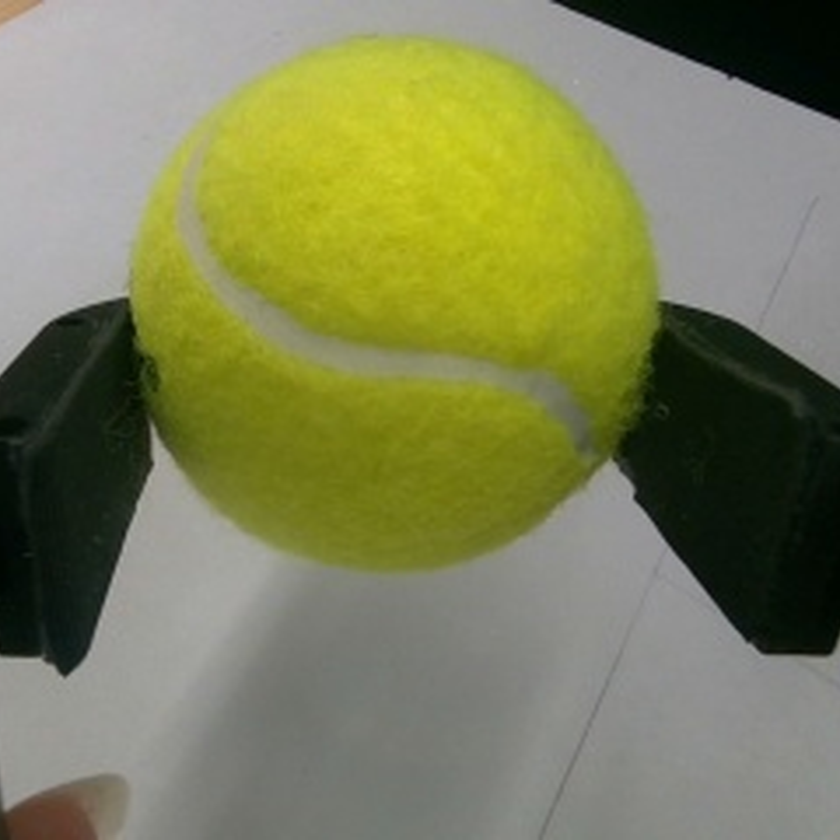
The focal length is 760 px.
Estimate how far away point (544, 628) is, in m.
0.18
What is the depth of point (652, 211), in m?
0.28
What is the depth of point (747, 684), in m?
0.18
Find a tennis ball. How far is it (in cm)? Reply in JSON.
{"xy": [393, 267], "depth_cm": 6.4}
